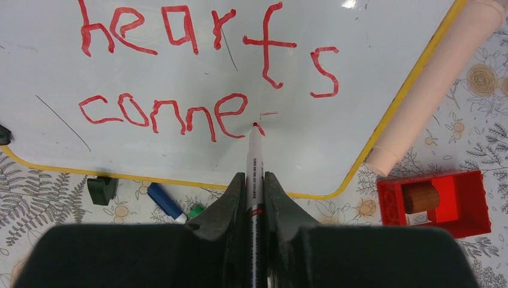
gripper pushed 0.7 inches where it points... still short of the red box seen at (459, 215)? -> yes
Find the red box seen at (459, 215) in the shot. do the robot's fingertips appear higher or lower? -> higher
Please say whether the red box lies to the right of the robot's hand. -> yes
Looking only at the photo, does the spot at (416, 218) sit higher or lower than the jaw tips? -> lower
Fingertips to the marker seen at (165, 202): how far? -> roughly 5.5 inches
